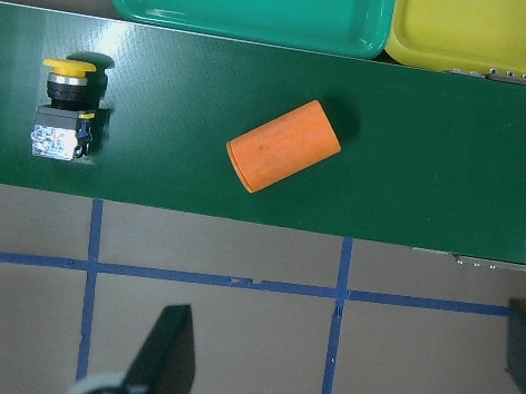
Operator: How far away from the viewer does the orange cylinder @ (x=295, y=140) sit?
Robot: Approx. 39.6 cm.
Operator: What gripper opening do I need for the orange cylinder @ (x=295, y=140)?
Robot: Approx. 4.3 cm.
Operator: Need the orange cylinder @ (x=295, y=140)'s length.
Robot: Approx. 8.0 cm.
